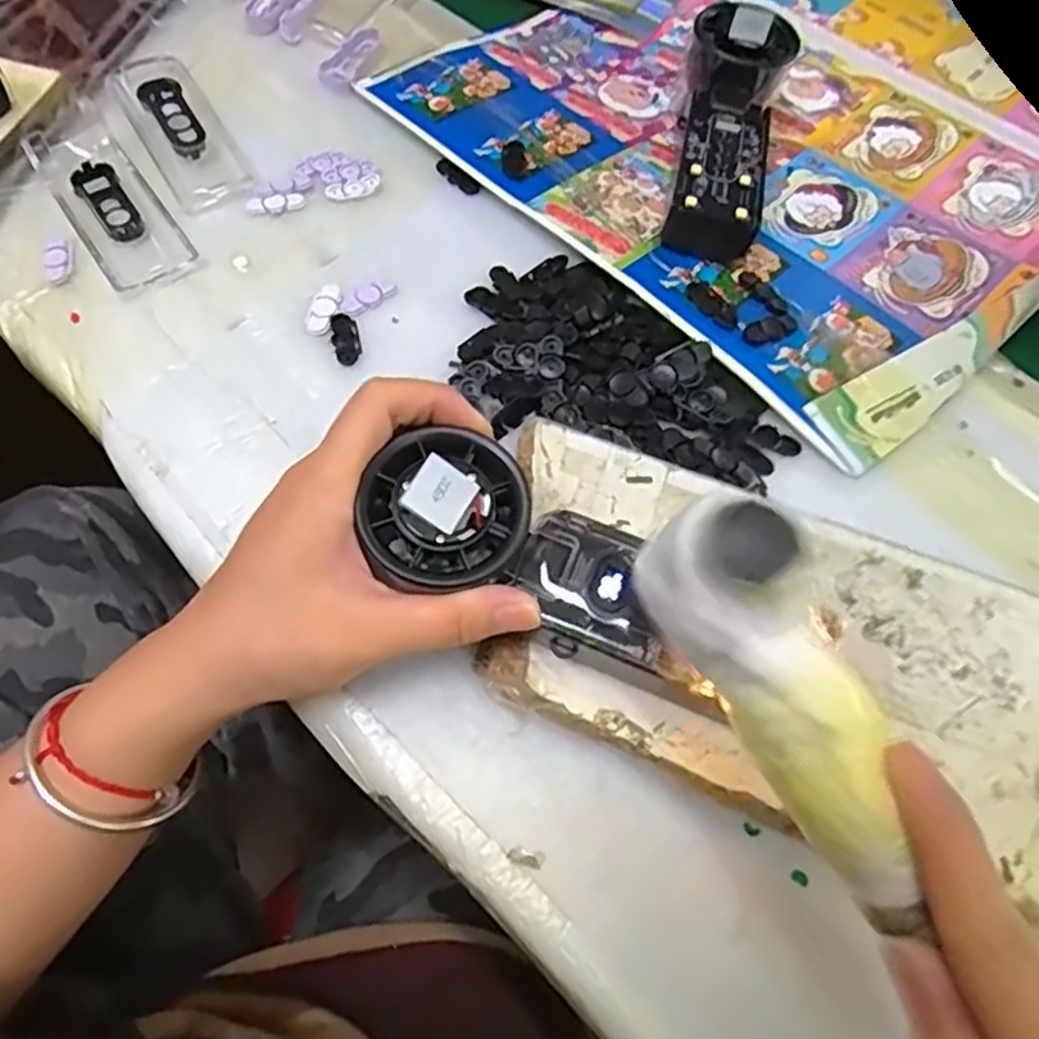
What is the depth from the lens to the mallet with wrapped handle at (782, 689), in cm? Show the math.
Opposite edges: (646, 541), (933, 938)
True span across the line of sight ≈ 12.6 cm
Span in pixels = √((933 − 646)² + (938 − 541)²) = 490 px
Focal length ≈ 750 px
Depth = focal length × true span / span in pixels = 750 × 12.6 / 490 = 19.3 cm
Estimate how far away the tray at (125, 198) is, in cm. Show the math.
Opposite edges: (65, 139), (161, 280)
True span across the line of sight ≈ 8.7 cm
Span in pixels = √((161 − 65)² + (280 − 139)²) = 171 px
Depth = focal length × true span / span in pixels = 750 × 8.7 / 171 = 38.2 cm
